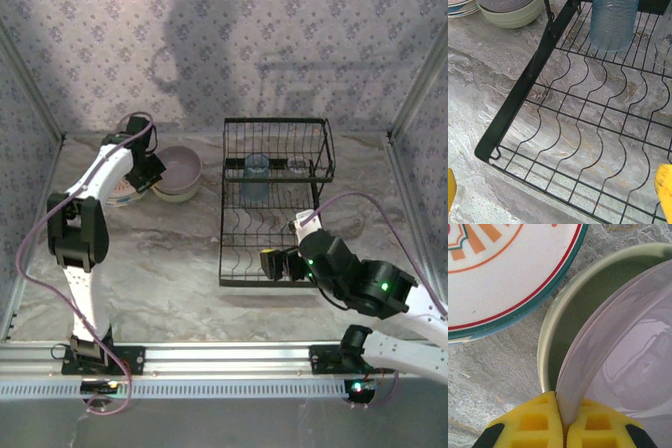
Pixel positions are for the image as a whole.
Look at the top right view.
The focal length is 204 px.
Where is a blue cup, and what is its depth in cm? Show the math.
Pixel: (614, 11)
Edges: (592, 9), (636, 14)
Size in pixels = √((636 - 592)² + (14 - 9)²) = 44 px
Physical size ≈ 7.3 cm
Distance = focal length × physical size / size in pixels = 204 × 7.3 / 44 = 33.8 cm
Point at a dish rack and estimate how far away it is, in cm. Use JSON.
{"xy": [515, 94], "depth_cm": 33.0}
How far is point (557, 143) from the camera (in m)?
0.345
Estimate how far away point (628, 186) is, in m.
0.299
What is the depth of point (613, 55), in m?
0.411
